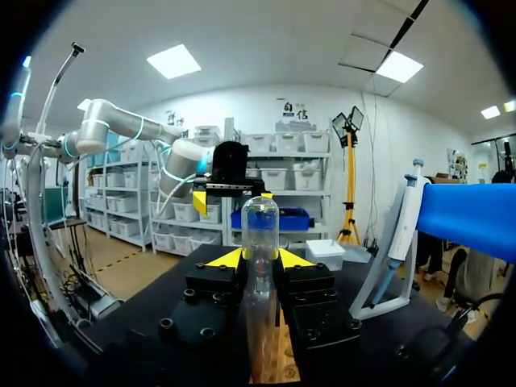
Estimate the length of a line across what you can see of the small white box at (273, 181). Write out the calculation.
Real span ≈ 23.7 cm
Edge pixels: (273, 168), (273, 189)
Apparent span = 189 − 168 = 21 px
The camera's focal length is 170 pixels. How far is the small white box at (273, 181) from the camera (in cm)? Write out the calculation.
Depth = focal length × real span ÷ apparent span = 170 × 23.7 ÷ 21 = 191.9 cm
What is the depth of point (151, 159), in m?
2.04
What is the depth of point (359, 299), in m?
0.22
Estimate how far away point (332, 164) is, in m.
1.78
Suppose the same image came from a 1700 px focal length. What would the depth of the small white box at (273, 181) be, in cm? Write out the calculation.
Depth = focal length × real span ÷ apparent span = 1700 × 23.7 ÷ 21 = 1918.6 cm
